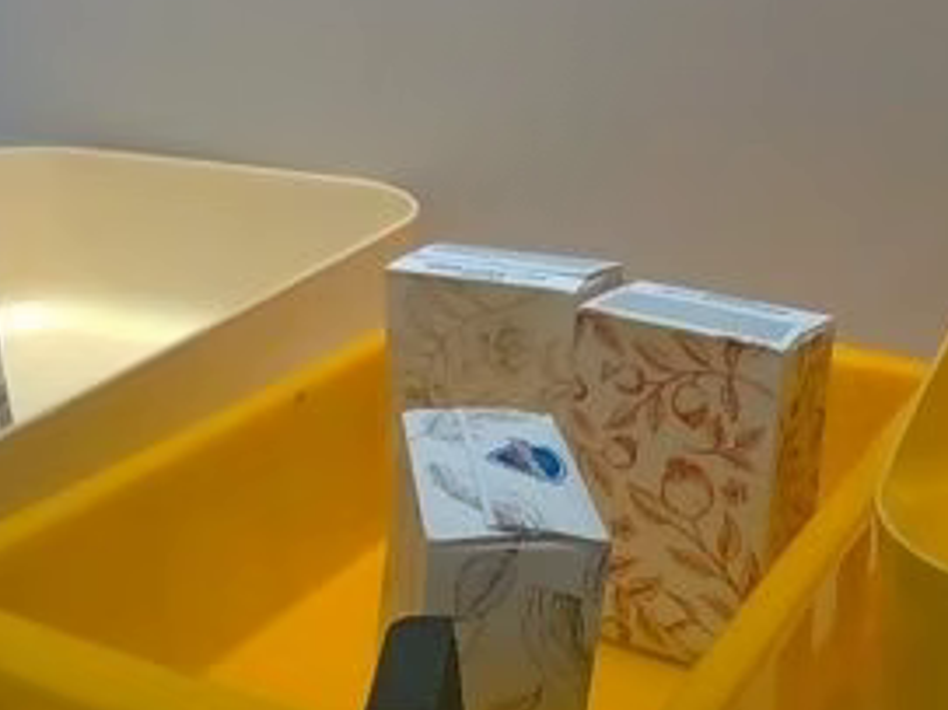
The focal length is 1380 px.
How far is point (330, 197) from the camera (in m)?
0.592
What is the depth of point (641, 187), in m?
0.539
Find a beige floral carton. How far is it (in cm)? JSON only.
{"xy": [701, 393], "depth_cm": 36.2}
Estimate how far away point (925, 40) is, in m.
0.477
